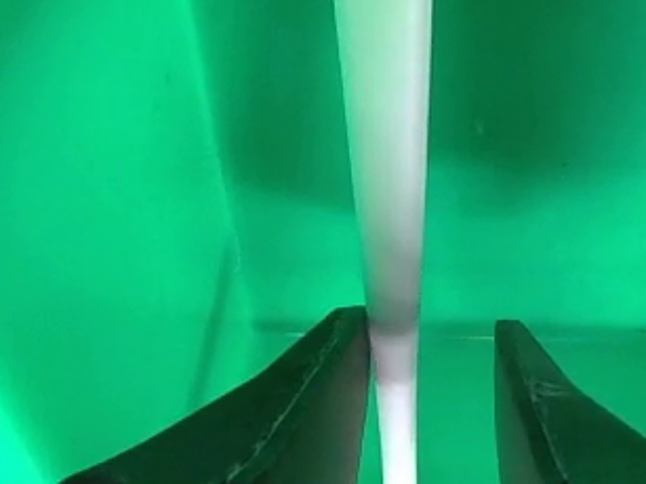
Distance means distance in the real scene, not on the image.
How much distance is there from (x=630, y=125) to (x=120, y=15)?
89 mm

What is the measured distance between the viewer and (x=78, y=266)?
0.335 feet

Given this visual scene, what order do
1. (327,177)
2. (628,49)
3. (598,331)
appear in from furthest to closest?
1. (598,331)
2. (327,177)
3. (628,49)

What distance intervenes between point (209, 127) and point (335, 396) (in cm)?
6.2

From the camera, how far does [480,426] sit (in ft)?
0.562

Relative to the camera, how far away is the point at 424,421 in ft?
0.572

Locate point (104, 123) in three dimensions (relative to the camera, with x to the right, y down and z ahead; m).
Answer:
(-0.026, -0.015, 0.106)

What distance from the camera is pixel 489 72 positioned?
0.462 ft

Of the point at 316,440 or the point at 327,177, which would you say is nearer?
the point at 316,440

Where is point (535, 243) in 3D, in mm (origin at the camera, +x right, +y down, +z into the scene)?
(45, 0, 170)

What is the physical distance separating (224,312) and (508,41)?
0.258 ft

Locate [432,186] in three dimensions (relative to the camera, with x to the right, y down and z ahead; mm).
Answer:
(22, -11, 161)

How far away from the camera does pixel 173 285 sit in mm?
139

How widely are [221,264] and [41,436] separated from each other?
7.7cm

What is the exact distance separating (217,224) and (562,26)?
0.074m

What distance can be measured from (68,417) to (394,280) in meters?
0.052

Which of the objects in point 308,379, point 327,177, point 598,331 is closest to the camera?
point 308,379

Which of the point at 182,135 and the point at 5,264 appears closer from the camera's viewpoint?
the point at 5,264

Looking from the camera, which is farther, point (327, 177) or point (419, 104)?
point (327, 177)

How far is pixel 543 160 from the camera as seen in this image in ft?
0.504

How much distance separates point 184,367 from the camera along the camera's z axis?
14.7 cm

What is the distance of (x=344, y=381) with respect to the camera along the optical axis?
0.392 ft

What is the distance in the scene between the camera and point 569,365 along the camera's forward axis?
0.600ft
